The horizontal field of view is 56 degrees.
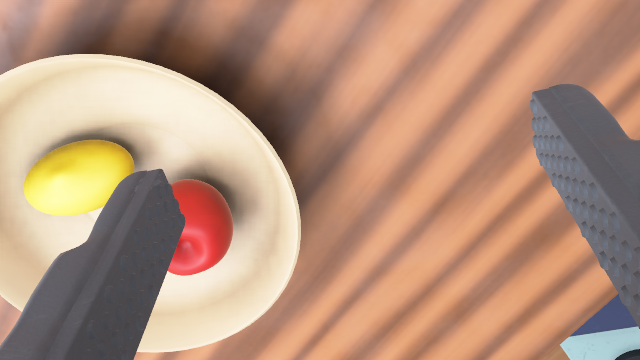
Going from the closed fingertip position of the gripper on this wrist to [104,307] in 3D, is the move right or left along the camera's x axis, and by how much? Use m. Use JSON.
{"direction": "left", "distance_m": 0.042}

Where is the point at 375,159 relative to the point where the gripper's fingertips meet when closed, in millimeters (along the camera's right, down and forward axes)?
(30, -9, 253)

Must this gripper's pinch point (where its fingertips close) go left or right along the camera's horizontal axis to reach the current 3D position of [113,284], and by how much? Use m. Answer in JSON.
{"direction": "left", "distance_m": 0.042}

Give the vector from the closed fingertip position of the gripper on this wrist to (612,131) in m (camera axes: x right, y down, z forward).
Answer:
(0.044, -0.004, -0.031)

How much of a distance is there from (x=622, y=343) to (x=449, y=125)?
100.1 cm

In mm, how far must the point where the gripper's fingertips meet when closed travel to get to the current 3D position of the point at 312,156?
254

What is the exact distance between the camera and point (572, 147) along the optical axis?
10.3cm

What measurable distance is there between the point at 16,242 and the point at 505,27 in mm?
334

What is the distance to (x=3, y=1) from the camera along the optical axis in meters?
0.342

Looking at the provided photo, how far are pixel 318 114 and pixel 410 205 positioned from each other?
0.296 ft

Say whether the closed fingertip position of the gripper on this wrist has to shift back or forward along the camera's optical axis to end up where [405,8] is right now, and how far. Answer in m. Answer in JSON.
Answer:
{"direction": "forward", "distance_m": 0.204}

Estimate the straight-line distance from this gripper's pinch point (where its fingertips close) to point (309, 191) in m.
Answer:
0.267

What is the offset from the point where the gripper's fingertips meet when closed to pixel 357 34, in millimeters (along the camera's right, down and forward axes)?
(16, -79, 212)

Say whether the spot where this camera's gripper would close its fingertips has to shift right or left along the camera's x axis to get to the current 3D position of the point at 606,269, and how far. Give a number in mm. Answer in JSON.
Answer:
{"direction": "right", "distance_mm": 40}

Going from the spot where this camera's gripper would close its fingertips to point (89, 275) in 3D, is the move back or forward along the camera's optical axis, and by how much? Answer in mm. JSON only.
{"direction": "back", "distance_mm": 30}

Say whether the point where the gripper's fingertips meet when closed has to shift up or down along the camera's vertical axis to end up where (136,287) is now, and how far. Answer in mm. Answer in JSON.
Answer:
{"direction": "down", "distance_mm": 24}

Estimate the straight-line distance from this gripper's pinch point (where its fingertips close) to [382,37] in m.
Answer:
0.228

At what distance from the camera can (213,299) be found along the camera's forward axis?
16.44 inches

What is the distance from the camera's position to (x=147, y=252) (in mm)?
119

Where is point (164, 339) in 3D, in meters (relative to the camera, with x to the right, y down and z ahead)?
(-0.106, 0.109, 0.412)
